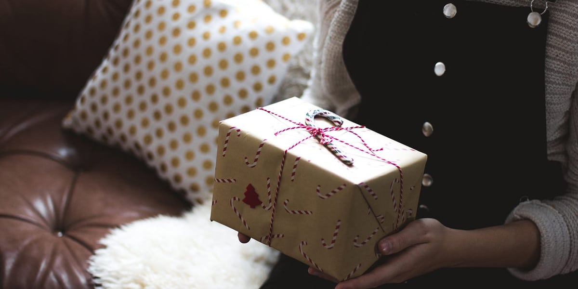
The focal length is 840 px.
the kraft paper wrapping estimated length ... 250 mm
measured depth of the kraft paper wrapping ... 1002 mm
